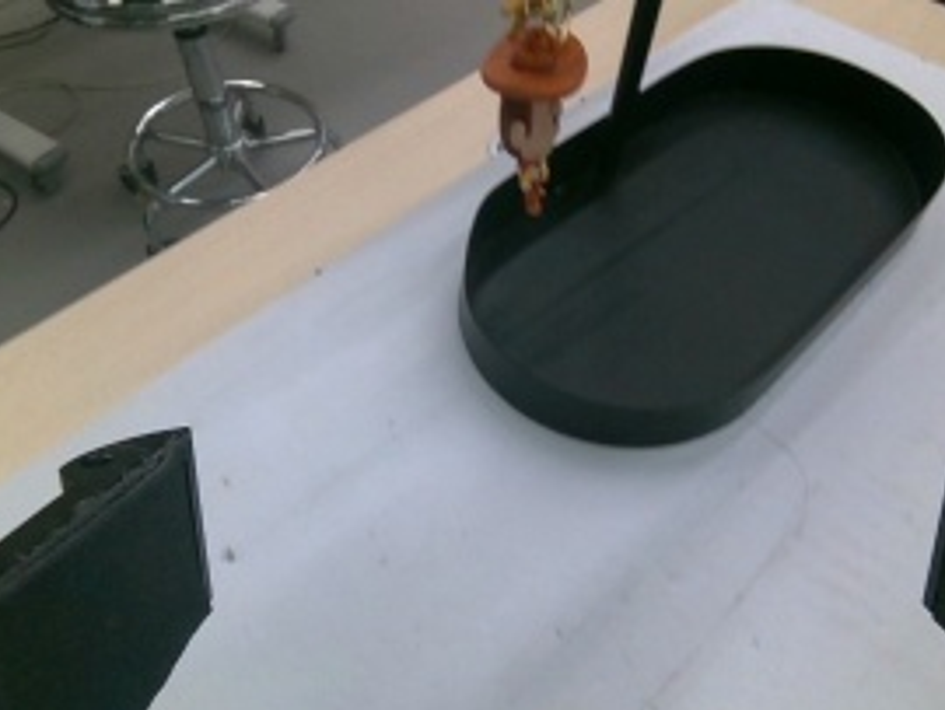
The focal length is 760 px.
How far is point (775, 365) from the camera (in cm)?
31.7
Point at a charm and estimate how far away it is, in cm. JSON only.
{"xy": [533, 71], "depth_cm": 26.3}
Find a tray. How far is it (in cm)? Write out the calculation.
Position in the image: (750, 183)
Endpoints: (583, 134), (805, 337)
Size in the image = √((805 - 583)² + (337 - 134)²) = 301 px
Actual size ≈ 15.4 cm
Distance = focal length × actual size / size in the image = 760 × 15.4 / 301 = 38.9 cm
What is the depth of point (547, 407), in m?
0.313
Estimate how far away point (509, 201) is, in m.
0.374
